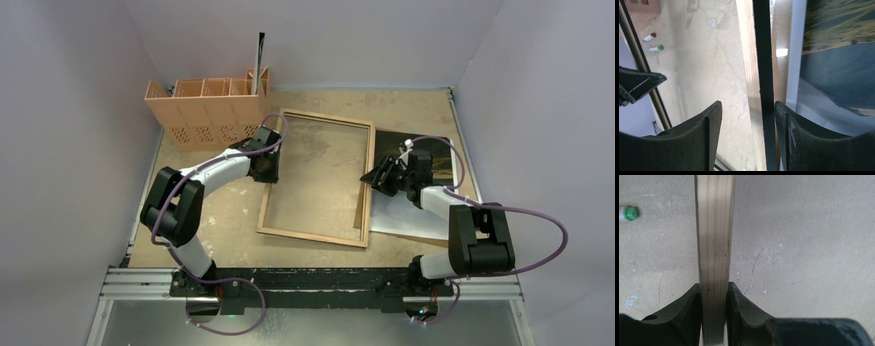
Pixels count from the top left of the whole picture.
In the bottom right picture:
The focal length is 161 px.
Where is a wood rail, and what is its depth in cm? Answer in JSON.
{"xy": [714, 223], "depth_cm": 7.1}
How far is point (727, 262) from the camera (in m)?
0.09
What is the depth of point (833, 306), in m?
0.22
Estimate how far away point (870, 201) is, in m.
0.16
